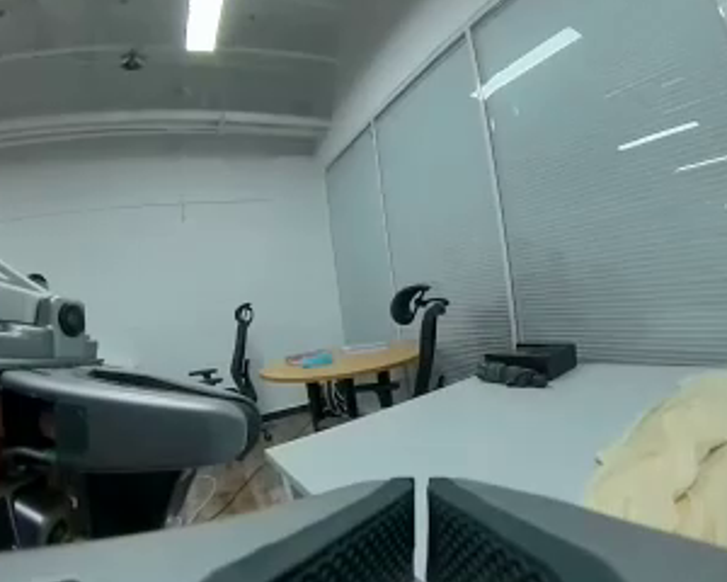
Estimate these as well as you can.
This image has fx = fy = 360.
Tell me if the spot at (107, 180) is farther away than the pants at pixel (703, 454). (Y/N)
Y
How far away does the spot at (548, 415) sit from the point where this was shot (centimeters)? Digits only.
73.3
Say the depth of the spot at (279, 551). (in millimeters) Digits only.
68
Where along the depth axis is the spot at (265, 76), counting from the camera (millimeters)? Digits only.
3179
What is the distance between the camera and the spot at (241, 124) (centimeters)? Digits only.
289.7
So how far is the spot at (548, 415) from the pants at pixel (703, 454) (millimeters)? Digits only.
375
